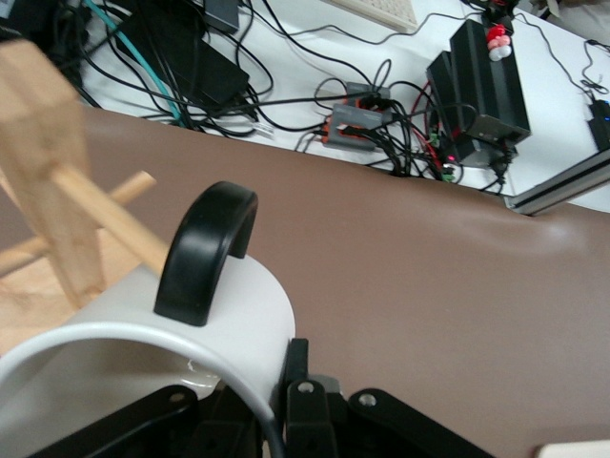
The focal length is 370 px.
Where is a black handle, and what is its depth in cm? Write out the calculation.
Location: (206, 253)
Endpoints: (183, 323), (230, 183)
Size in pixels = sqrt((230 - 183)^2 + (323 - 183)^2) = 148 px
Real size ≈ 4.4 cm
Distance = focal length * real size / size in pixels = 370 * 4.4 / 148 = 11.0 cm
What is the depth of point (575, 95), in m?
1.048
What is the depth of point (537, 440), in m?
0.558
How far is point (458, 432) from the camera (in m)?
0.513
